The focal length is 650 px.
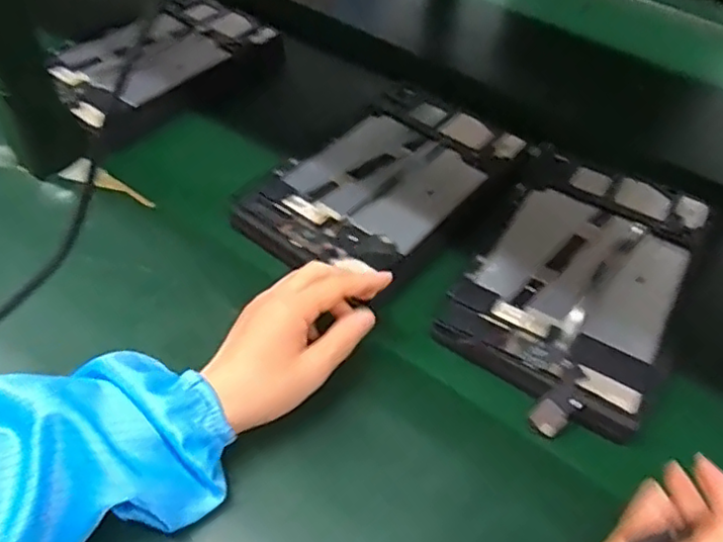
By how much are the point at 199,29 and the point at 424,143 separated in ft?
0.93

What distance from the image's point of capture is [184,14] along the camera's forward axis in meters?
0.71

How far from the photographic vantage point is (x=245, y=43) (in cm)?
69.1

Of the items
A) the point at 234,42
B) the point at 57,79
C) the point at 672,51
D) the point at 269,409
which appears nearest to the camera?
the point at 269,409

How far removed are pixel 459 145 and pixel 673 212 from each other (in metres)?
0.19

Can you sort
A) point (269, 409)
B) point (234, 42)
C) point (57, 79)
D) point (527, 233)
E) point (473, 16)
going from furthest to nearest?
point (473, 16)
point (234, 42)
point (57, 79)
point (527, 233)
point (269, 409)

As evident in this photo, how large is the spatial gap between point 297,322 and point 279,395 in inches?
1.82

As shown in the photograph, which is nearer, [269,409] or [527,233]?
[269,409]

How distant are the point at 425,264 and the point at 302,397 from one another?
0.17m

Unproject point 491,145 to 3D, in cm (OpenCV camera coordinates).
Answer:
(12.0, -11.6, 59.6)

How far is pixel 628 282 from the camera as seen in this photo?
499 mm

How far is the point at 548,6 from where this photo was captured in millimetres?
928

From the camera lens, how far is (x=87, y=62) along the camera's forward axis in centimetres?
65.5

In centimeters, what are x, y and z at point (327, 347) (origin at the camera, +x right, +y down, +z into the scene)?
(-2.2, 4.9, 41.2)

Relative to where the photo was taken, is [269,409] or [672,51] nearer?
[269,409]

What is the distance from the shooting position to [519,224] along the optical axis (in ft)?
1.73

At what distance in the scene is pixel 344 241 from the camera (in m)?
0.50

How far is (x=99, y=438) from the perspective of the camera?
0.34 metres

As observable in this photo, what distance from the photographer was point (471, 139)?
0.60 m

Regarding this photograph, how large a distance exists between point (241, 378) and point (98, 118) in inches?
14.10

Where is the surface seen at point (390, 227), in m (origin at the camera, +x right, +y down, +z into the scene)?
(0.023, -0.035, 0.515)

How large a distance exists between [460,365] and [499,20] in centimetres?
67.0

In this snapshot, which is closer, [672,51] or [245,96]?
[245,96]
